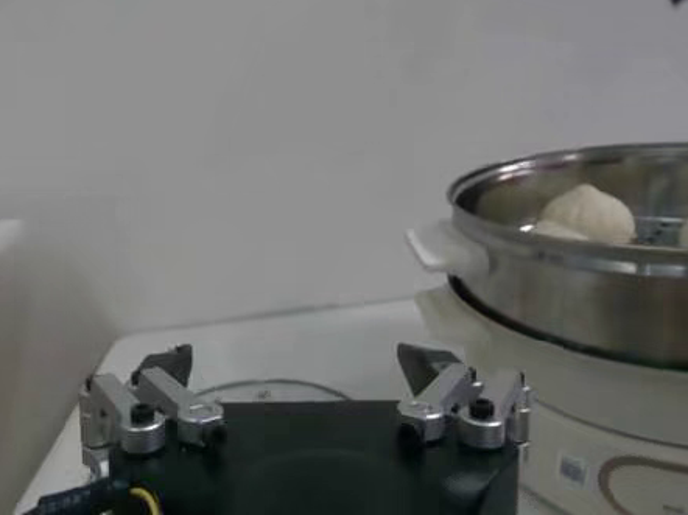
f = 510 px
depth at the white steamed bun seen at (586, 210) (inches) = 17.7
